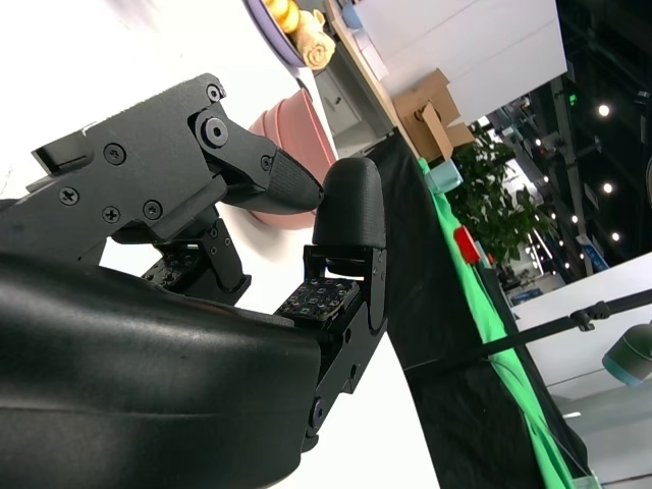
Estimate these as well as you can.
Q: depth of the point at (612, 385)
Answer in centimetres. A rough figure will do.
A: Around 133 centimetres.
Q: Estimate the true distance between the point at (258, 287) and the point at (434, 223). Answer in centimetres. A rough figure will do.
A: 75 centimetres or so.
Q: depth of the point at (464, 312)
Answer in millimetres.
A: Around 851 millimetres.
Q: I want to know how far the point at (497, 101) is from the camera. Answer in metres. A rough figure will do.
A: The camera is 2.43 metres from the point at (497, 101).
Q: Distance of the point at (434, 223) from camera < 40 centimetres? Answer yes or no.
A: No.
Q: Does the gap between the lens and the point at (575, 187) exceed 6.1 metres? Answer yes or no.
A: No.
